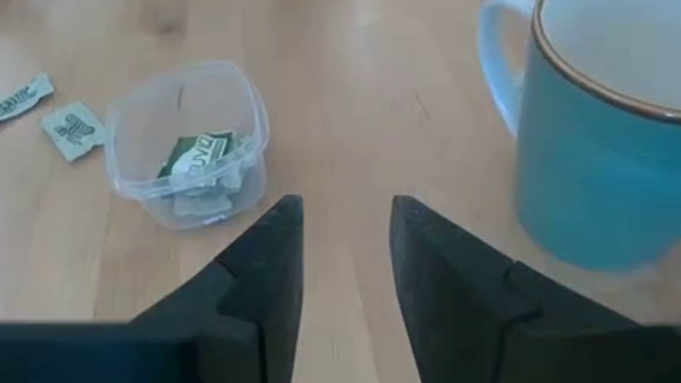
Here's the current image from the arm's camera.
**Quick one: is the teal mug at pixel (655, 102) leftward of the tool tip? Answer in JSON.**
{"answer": false}

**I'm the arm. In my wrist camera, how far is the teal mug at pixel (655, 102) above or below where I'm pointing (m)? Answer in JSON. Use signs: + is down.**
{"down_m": -0.012}

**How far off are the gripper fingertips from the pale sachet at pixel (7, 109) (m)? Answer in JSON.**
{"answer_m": 0.374}

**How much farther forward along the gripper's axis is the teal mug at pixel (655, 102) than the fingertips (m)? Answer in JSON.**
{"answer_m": 0.056}

